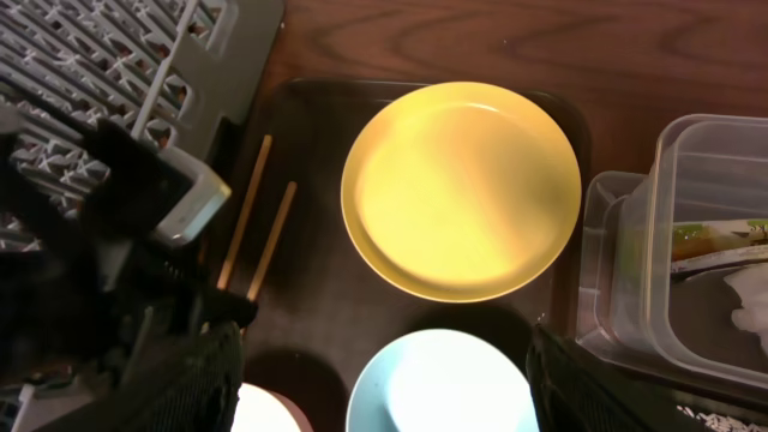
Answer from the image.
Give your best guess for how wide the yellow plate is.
Around 18.5 cm
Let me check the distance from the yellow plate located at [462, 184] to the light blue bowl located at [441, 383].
Around 15.5 cm
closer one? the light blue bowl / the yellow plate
The light blue bowl
